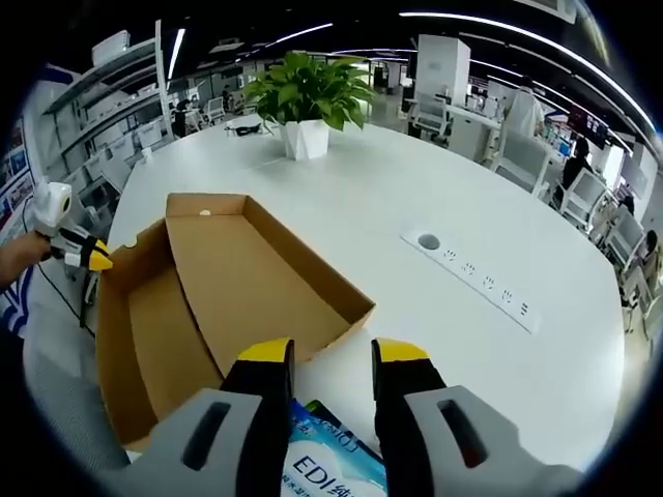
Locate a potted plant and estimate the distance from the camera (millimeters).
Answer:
(309, 104), 476 millimeters

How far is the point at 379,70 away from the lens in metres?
4.609

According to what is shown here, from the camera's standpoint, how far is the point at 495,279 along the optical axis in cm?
29.1

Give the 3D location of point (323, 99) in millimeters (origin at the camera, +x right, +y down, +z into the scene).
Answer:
(-22, -361, 457)

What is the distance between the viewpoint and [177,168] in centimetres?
69.0

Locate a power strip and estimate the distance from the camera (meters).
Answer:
(479, 278), 0.296 meters

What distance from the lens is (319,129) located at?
557 millimetres

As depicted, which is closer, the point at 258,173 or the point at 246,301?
the point at 246,301

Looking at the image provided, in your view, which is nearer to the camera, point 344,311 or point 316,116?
point 344,311

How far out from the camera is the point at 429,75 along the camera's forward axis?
3.782 m

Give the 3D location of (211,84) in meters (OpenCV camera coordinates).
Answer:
(-3.506, -4.671, 4.318)

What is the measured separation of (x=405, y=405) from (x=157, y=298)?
0.373m

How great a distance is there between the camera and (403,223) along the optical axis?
1.296 feet

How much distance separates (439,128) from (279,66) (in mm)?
2879

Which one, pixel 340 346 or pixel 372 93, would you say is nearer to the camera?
pixel 340 346

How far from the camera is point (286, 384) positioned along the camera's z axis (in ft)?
0.222

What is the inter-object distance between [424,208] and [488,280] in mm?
205

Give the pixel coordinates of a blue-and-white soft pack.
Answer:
(326,466)

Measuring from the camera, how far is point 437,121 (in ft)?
8.005

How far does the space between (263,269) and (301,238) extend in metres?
0.111
